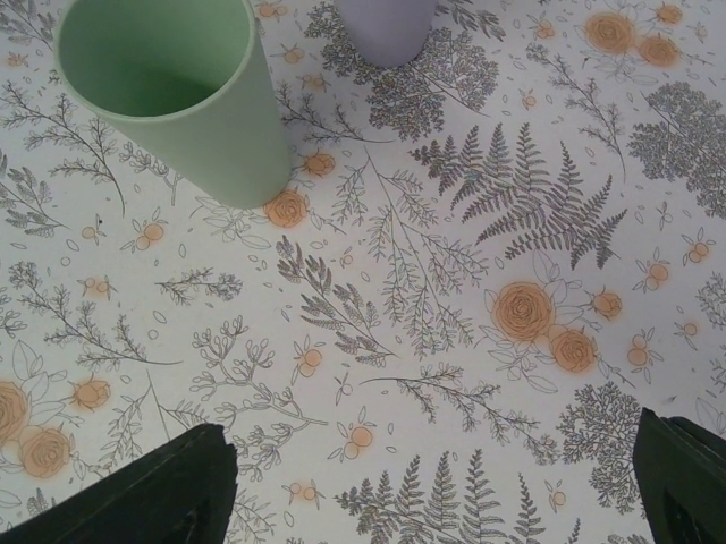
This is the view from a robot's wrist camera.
jaw alignment to the teal mug at <162, 65> = Left by 16 cm, up by 6 cm.
fingers to the teal mug at <162, 65> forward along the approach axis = 22 cm.
